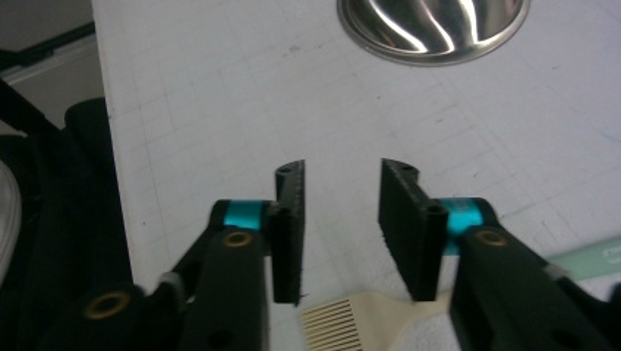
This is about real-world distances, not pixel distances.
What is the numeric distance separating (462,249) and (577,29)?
0.811ft

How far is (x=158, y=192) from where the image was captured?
0.22 m

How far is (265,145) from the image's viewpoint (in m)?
0.23

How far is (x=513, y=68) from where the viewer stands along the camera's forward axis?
8.58 inches

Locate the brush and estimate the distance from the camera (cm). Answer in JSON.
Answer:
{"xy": [381, 310], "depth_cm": 16.9}

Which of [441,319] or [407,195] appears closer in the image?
[407,195]

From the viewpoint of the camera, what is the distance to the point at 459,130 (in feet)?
0.68

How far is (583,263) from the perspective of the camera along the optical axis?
0.16 meters

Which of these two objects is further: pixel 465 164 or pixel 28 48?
pixel 28 48

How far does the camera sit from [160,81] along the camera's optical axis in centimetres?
26.7

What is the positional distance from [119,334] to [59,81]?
5.127 ft

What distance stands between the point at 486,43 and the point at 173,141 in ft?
0.79

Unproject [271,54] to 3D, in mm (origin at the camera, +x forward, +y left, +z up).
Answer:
(259, 32, 98)

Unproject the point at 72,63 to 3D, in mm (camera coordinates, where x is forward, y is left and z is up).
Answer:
(1254, 945, 443)

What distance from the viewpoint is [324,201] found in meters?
0.20

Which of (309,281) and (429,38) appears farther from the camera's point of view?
(429,38)

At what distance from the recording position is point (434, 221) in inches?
2.85

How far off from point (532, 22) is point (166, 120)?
28.4 centimetres
